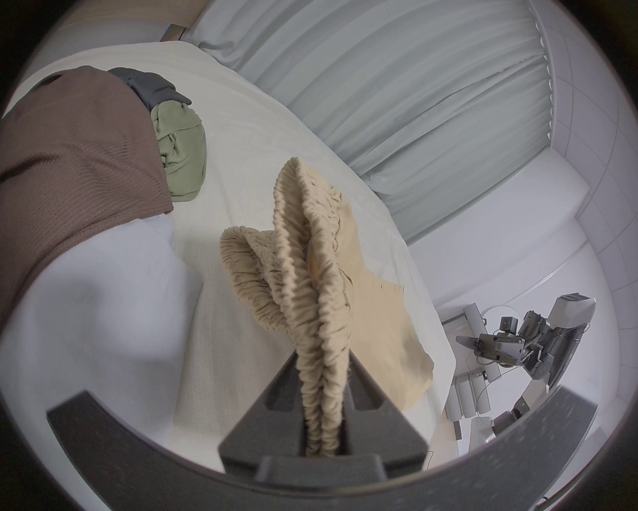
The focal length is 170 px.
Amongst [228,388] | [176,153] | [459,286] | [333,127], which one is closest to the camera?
[228,388]

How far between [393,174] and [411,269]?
34.30 inches

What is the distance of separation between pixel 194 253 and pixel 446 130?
166.7cm

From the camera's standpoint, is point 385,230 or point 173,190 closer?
point 173,190

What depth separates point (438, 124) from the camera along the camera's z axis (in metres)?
0.907

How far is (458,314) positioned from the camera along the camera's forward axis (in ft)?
6.081

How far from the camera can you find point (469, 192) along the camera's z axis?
1.461 meters

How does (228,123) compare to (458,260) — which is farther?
(458,260)

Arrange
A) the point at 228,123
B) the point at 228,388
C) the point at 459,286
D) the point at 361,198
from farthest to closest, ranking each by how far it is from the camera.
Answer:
the point at 459,286
the point at 361,198
the point at 228,123
the point at 228,388

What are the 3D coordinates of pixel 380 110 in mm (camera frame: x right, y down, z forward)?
(403, -952, 888)

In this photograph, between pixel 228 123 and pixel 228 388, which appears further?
pixel 228 123

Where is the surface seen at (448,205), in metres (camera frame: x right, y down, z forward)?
(1.454, -0.570, 1.615)

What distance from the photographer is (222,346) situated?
115 millimetres

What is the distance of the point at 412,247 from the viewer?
82.30 inches

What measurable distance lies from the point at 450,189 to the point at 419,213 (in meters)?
0.414

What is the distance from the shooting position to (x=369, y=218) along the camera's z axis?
2.289ft

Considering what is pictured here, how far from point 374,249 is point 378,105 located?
3.381 ft

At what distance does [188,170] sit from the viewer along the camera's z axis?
140 millimetres

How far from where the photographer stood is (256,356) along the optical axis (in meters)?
0.130

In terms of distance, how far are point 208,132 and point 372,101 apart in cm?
110.4

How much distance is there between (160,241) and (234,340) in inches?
3.67

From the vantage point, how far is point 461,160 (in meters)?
1.158

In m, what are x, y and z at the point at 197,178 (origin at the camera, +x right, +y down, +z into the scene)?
(-0.133, -0.086, 0.155)
